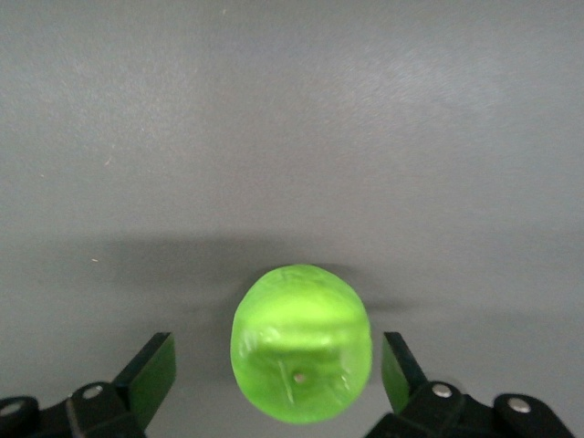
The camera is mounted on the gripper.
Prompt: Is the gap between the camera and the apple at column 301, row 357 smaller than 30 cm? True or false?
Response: True

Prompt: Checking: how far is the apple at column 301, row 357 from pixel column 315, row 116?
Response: 13.6 cm

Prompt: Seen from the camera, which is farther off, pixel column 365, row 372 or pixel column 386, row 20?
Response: Pixel column 386, row 20

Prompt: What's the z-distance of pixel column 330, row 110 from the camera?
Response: 21.1 cm

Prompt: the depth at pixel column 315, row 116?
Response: 21.2 cm

